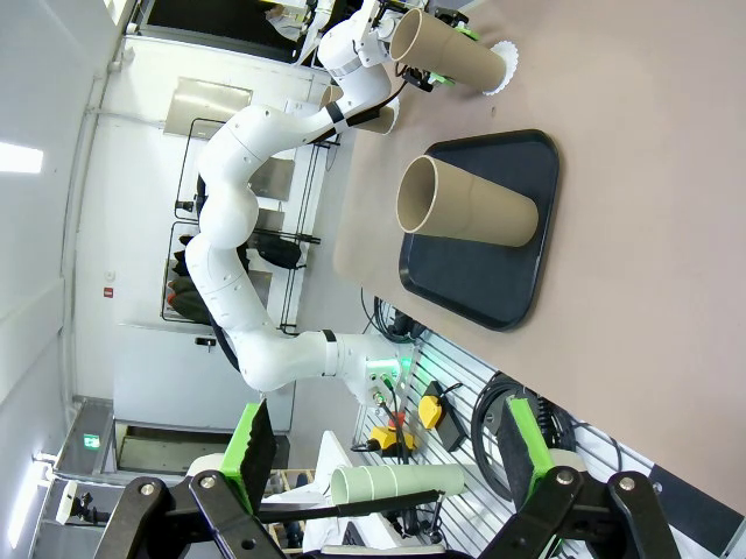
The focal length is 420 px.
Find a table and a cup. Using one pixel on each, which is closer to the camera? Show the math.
Table: at (653, 257), depth: about 34.1 cm
Cup: at (466, 212), depth: about 43.3 cm
Compare the depths: 34.1 < 43.3
Closer: table
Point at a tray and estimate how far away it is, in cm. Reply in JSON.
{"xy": [495, 292], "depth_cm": 54.8}
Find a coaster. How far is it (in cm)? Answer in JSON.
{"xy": [511, 54], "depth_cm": 54.7}
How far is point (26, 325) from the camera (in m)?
2.513
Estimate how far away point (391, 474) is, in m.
0.702
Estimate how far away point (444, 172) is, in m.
0.416
